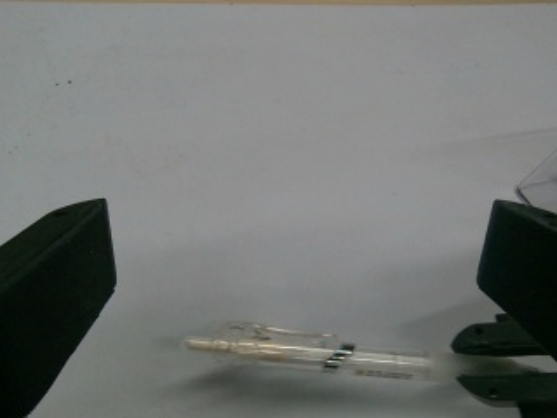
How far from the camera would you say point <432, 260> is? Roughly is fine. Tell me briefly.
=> Point <432, 260> lies at roughly 22 cm from the camera.
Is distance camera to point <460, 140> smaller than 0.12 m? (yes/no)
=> No.
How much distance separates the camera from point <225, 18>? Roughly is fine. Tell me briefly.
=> From the lens, point <225, 18> is about 33 cm away.
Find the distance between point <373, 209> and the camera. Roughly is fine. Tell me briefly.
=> Point <373, 209> is at a depth of 23 cm.
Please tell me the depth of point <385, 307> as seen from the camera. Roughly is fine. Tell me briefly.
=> From the viewpoint of this photo, point <385, 307> is 19 cm away.
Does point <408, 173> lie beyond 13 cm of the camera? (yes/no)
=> Yes.
